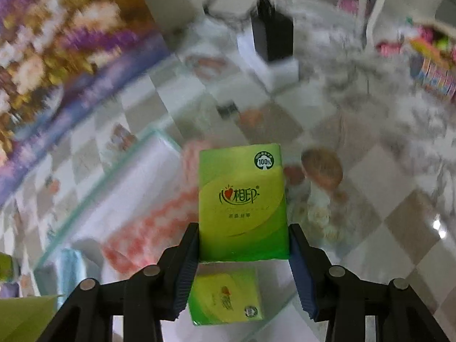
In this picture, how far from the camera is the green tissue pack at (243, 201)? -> about 11.3 cm
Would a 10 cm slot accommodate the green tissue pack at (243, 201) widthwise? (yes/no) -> yes
